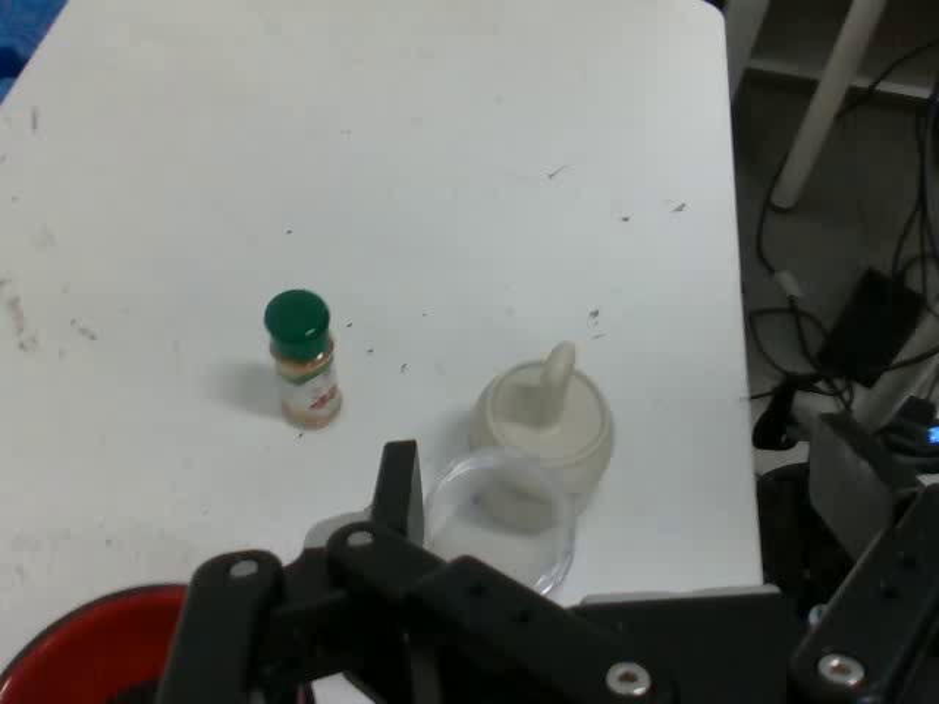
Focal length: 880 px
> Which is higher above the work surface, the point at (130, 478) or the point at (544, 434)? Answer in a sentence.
Of the point at (130, 478) and the point at (544, 434), the point at (544, 434) is higher.
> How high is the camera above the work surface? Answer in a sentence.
The lens's height over the work surface is 50.2 cm.
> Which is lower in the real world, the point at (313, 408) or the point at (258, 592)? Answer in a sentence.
The one that's lower is the point at (313, 408).
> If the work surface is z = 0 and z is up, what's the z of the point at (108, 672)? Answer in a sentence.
The point at (108, 672) is 2.8 cm above the work surface.
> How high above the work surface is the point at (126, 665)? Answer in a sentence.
The point at (126, 665) is 2.6 cm above the work surface.
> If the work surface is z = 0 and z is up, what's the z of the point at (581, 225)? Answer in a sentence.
The point at (581, 225) is 0.0 cm above the work surface.
